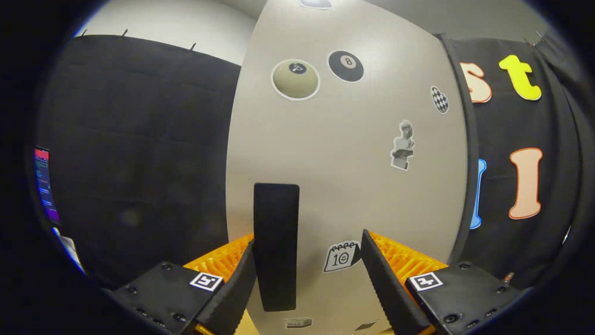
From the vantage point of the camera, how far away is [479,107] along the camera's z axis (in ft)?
1.499

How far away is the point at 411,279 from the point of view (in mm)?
64

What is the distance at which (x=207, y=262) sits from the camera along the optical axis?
95 mm

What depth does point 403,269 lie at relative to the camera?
8.3 centimetres

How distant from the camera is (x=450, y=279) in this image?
0.052 metres

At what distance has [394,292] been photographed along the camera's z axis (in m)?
0.065

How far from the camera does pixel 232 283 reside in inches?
2.94
